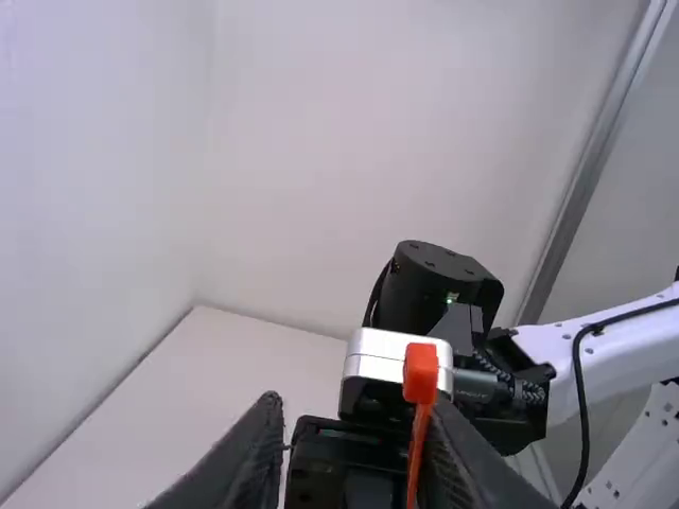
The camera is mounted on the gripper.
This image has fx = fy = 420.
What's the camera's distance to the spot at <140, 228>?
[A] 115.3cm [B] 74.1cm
[B] 74.1cm

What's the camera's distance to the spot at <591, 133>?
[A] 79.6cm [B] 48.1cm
[A] 79.6cm

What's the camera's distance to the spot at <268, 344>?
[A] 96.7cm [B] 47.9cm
[A] 96.7cm

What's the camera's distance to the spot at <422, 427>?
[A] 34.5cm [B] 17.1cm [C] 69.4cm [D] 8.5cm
[D] 8.5cm

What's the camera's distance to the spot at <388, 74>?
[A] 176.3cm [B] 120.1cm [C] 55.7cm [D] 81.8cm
[D] 81.8cm

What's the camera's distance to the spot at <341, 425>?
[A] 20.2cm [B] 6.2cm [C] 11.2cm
[A] 20.2cm

